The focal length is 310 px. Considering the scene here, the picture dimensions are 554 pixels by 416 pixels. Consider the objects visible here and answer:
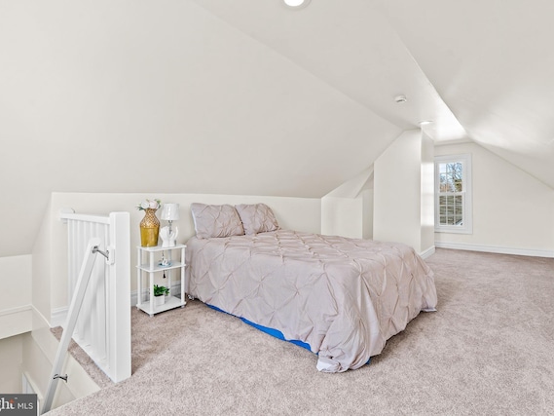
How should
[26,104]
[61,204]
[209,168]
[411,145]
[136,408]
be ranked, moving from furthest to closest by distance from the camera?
1. [411,145]
2. [209,168]
3. [61,204]
4. [26,104]
5. [136,408]

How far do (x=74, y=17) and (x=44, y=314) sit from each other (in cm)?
223

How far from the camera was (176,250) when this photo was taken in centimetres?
318

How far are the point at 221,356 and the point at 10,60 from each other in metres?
1.99

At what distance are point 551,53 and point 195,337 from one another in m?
2.45

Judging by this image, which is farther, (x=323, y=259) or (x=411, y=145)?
(x=411, y=145)

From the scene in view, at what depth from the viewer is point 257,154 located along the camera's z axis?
3404mm

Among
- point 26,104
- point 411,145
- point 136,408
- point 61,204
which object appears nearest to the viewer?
point 136,408

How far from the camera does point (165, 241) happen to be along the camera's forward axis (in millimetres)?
2800

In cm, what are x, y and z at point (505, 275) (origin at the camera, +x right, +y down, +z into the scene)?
(288, 84, 390)

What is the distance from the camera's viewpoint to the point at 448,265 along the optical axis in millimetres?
4477

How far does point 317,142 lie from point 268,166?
677 millimetres

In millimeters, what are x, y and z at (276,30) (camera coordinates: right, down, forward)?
(-5, -1170, 2070)

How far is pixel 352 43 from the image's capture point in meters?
2.15

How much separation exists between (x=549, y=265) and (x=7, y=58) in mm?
6152

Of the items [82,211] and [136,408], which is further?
[82,211]

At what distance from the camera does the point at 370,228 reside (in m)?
6.13

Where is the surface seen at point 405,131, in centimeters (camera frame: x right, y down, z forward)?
(196, -118, 476)

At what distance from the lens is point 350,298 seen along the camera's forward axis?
1839mm

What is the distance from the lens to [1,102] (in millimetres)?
1751

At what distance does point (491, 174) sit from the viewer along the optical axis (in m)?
5.48

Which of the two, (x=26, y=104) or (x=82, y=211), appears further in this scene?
(x=82, y=211)

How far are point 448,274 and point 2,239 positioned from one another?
15.2ft
